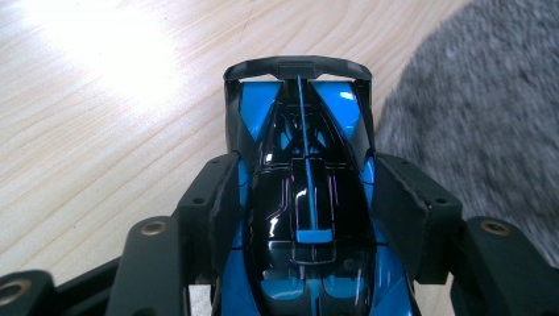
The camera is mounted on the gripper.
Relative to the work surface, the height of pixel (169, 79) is 0 centimetres.
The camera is 12 centimetres above the work surface.
